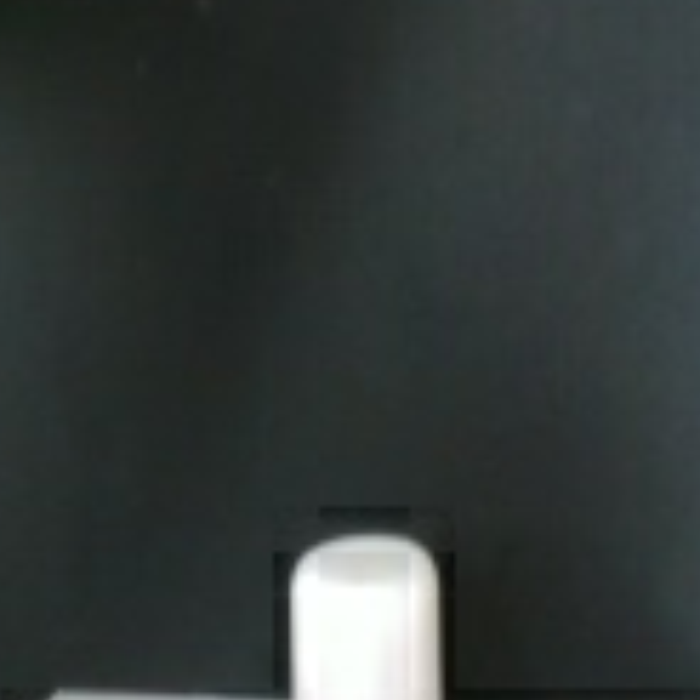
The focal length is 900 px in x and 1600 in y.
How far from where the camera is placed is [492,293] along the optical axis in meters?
0.133

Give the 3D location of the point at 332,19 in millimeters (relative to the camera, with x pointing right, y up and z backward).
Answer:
(-3, 28, -135)

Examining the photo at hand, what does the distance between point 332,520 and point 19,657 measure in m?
0.056

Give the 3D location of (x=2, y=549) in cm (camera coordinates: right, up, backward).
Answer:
(-5.9, -1.9, -14.8)

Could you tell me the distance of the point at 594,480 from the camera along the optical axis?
0.132m

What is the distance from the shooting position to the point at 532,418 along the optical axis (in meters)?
0.133

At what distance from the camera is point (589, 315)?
0.429 ft

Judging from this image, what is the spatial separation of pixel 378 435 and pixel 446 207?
0.022 meters

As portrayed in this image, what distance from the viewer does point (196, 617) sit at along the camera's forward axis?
0.468 ft

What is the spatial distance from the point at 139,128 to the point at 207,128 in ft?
0.037

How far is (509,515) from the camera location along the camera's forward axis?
0.134 m

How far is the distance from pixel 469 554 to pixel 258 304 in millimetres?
38

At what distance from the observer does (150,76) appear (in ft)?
0.459

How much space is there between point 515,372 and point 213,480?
47 mm

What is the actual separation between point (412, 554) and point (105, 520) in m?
0.056

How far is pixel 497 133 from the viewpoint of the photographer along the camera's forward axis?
13.2 cm

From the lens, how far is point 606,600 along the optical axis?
0.132 m

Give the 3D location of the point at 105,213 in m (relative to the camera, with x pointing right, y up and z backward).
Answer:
(-0.039, 0.012, -0.142)
